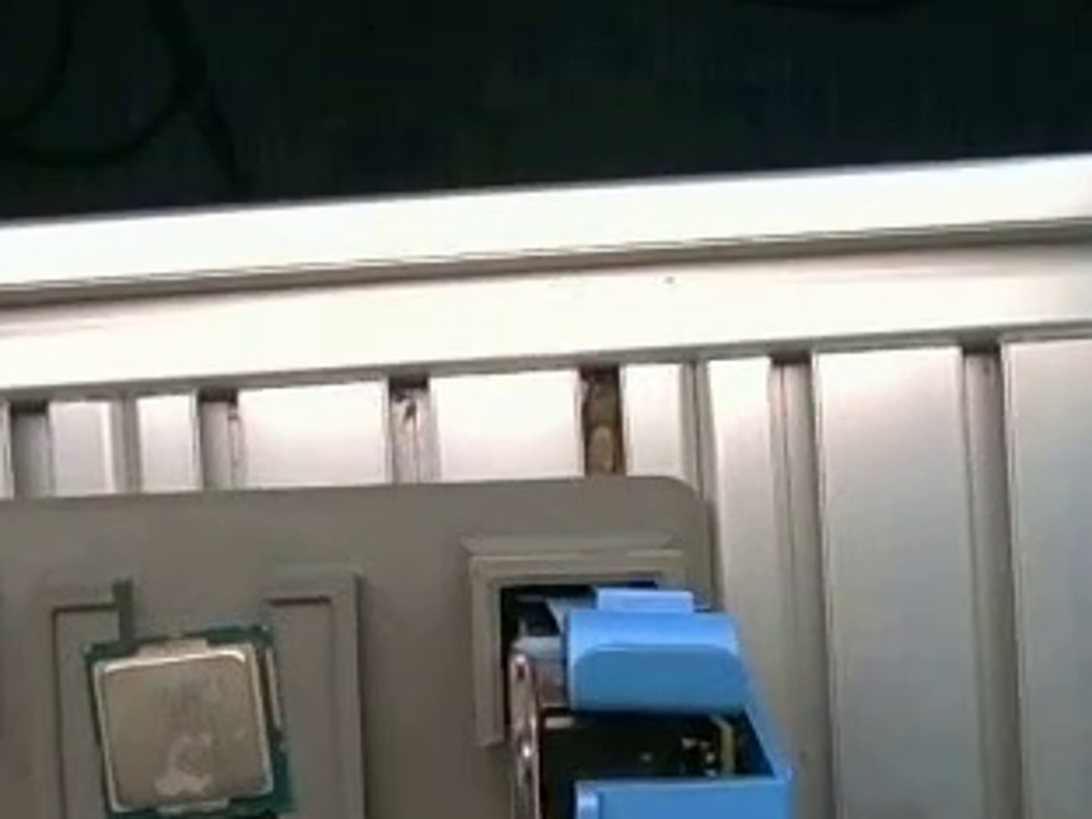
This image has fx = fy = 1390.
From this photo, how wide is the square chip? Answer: Approx. 0.034 metres
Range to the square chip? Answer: Approx. 0.270 metres
